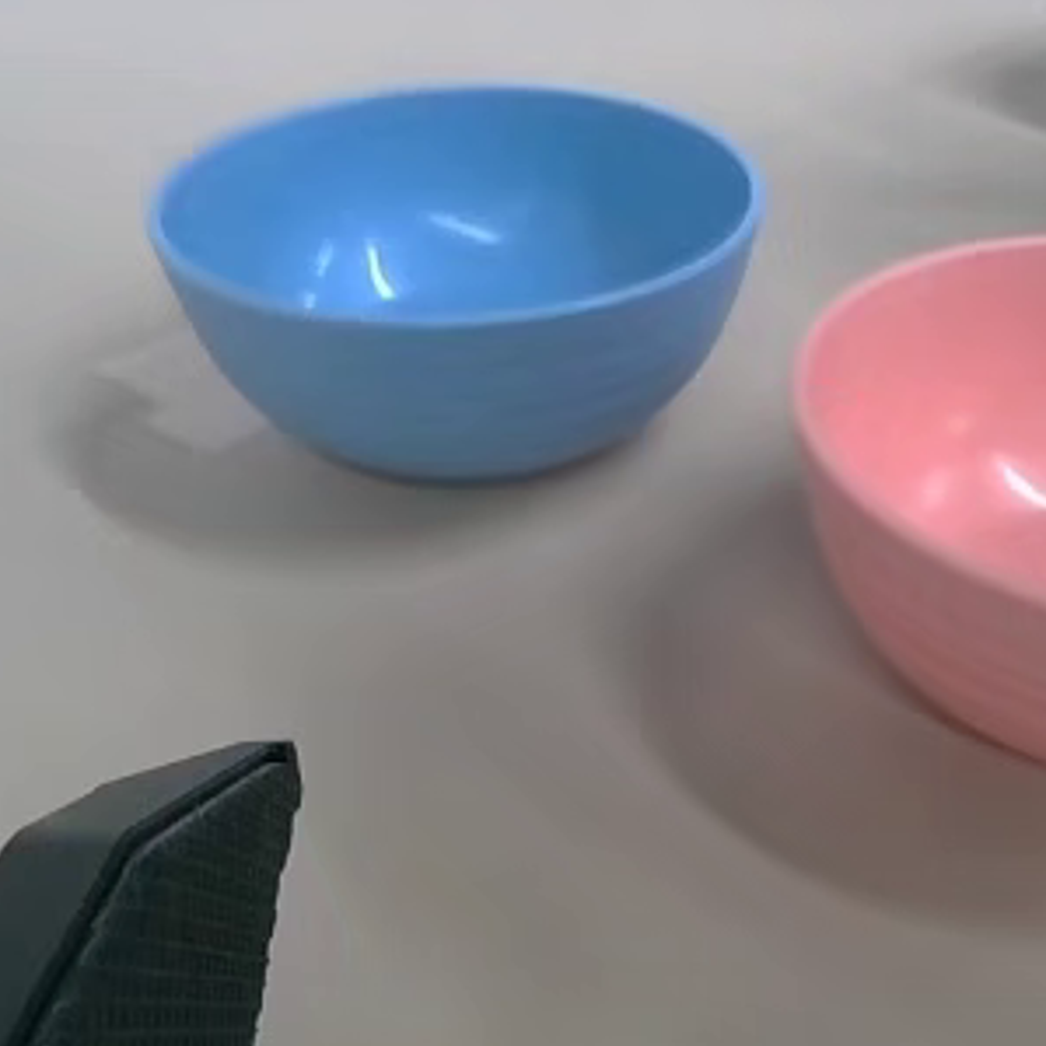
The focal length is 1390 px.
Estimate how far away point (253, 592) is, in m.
0.280
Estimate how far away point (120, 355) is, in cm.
35.8
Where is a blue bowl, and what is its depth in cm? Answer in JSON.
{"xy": [456, 281], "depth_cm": 35.2}
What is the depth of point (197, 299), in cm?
27.0
